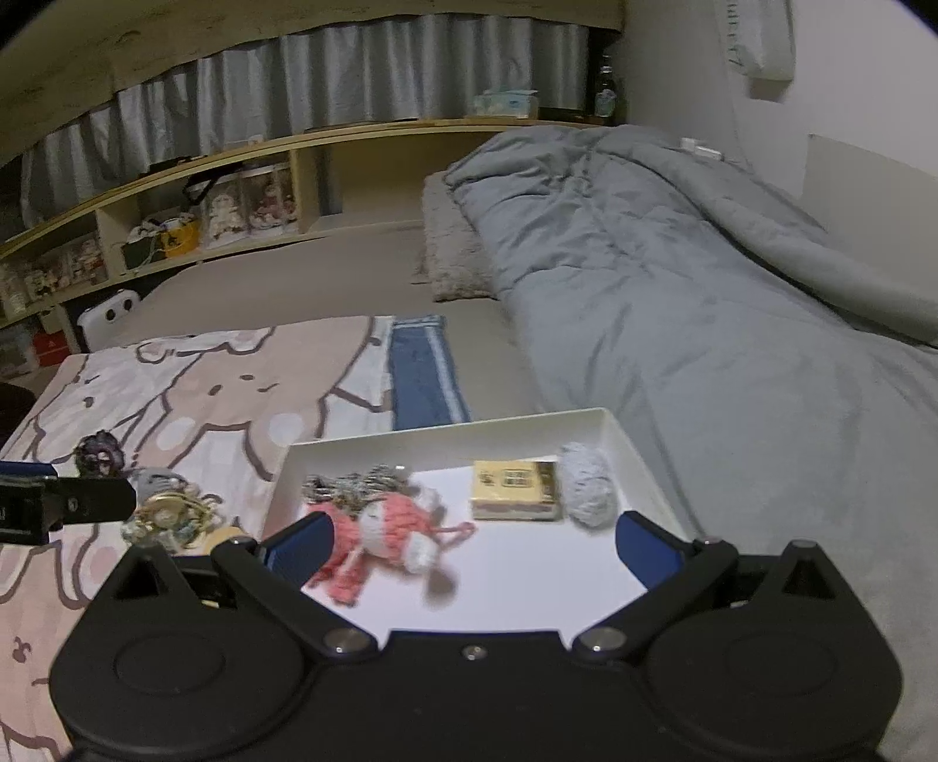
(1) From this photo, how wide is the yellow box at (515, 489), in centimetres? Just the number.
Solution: 7.3
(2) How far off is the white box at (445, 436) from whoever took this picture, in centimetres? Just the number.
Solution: 40.9
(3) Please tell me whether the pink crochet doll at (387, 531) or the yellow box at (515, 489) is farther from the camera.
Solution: yellow box
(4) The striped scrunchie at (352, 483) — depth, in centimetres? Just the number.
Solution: 36.3
